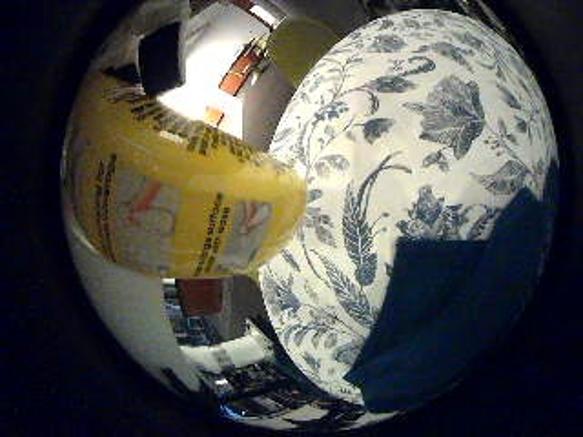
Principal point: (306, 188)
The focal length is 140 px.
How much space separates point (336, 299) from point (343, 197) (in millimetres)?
121

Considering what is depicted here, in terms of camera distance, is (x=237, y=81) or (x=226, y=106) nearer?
(x=237, y=81)

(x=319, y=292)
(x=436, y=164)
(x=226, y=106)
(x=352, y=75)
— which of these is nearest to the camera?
(x=436, y=164)

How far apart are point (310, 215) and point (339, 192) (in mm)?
50

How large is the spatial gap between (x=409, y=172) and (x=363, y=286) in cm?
12.5

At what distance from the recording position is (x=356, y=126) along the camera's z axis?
0.160 m

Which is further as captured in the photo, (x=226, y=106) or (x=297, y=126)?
(x=226, y=106)

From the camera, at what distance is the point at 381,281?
10.6 centimetres

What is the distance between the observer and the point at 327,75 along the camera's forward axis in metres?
0.215

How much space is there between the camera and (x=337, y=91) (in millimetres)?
190

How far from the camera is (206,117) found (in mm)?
3166

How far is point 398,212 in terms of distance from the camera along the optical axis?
4.53 inches

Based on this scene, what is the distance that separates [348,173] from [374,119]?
0.075 meters

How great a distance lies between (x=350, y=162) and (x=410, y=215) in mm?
86

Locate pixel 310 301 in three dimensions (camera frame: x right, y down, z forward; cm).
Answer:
(-0.1, 15.5, 14.2)

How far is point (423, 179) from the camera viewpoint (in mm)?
106

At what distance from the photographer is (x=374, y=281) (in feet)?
0.360

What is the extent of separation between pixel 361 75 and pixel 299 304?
1.152 feet

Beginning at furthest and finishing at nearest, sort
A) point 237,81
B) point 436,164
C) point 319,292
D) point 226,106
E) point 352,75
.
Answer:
point 226,106, point 237,81, point 352,75, point 319,292, point 436,164

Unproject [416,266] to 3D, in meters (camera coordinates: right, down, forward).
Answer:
(0.094, 0.075, 0.090)

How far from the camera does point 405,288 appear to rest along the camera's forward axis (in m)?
0.089

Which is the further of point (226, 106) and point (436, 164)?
point (226, 106)

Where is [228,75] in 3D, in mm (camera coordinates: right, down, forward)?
(-2354, -3041, 2841)
